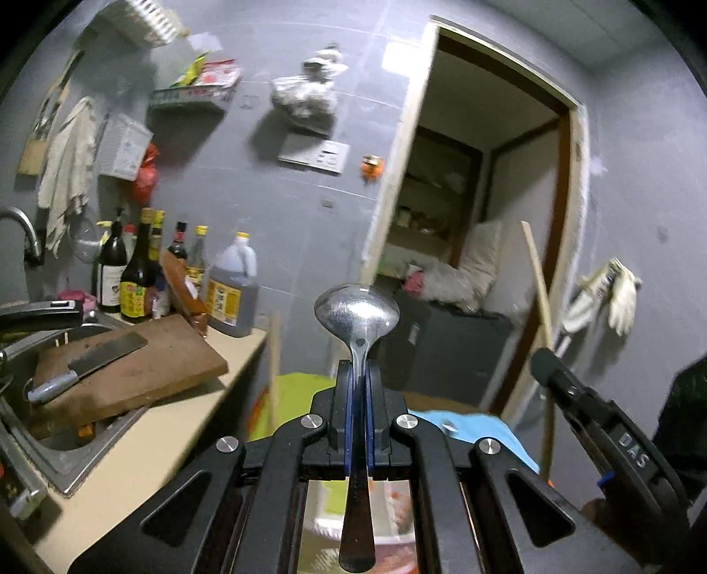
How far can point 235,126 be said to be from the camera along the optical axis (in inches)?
23.60

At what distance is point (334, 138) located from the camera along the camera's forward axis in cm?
63.1

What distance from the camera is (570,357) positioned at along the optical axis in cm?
74.1

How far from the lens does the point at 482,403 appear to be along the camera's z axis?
124.4 centimetres

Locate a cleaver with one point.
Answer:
(89, 364)

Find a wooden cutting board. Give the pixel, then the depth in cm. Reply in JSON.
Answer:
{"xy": [146, 358], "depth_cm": 34.6}

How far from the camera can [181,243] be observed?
617 millimetres

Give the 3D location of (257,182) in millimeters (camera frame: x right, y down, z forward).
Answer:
(-259, -307, 641)

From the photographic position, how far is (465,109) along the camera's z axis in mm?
1543

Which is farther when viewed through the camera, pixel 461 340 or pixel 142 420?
pixel 461 340

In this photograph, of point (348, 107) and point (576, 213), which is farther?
point (576, 213)

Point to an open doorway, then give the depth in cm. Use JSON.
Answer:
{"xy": [477, 230], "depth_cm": 166.9}

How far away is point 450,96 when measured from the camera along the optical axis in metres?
1.457

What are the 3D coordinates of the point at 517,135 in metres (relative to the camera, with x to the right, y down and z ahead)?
(1.089, -1.096, 1.337)

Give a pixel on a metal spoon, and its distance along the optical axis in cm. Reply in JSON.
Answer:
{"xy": [357, 315], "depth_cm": 13.9}

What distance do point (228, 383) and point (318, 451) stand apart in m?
0.437

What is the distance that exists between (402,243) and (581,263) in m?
1.380

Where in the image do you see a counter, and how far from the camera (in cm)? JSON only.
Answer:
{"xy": [146, 442], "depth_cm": 22.8}

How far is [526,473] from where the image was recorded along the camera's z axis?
48 millimetres

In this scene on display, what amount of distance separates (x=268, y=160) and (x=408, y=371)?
102.5 cm

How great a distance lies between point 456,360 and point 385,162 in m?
0.929

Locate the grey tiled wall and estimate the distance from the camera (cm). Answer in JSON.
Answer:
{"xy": [274, 186], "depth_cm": 64.7}

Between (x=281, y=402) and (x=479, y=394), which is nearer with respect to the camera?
(x=281, y=402)
